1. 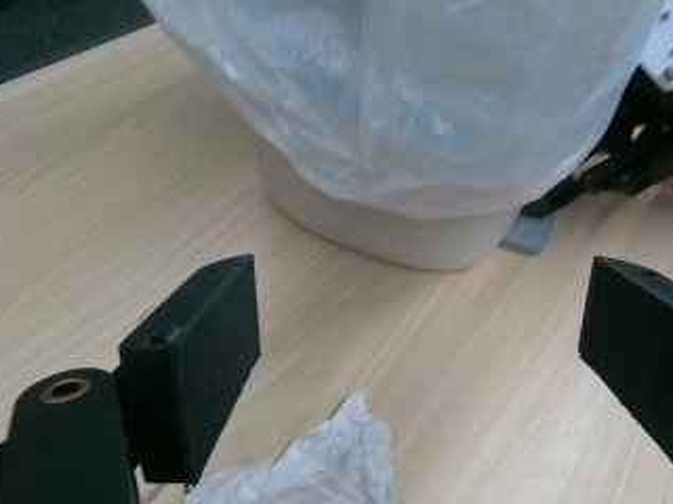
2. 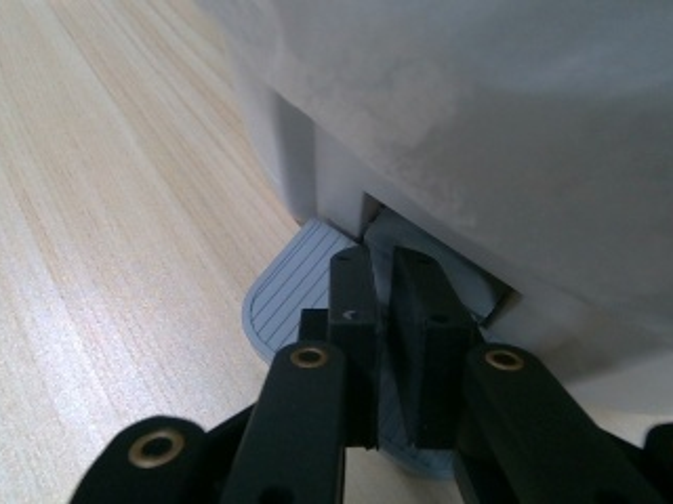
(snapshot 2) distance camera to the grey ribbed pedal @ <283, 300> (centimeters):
9.9
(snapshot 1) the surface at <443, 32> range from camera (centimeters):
13.8
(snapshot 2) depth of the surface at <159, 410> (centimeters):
11.2
